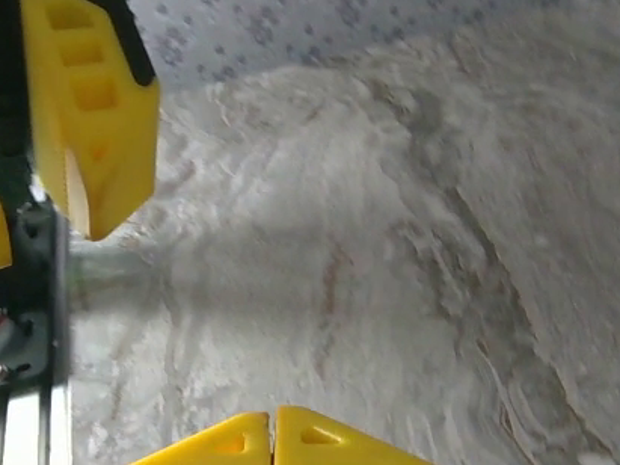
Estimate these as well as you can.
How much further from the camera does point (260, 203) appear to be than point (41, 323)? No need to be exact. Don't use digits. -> Ten centimetres
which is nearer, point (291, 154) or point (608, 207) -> Point (608, 207)
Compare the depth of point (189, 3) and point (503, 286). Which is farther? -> Point (189, 3)
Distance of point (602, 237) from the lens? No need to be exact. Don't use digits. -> Forty-six centimetres
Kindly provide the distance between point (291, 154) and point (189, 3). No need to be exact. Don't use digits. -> Twenty-five centimetres
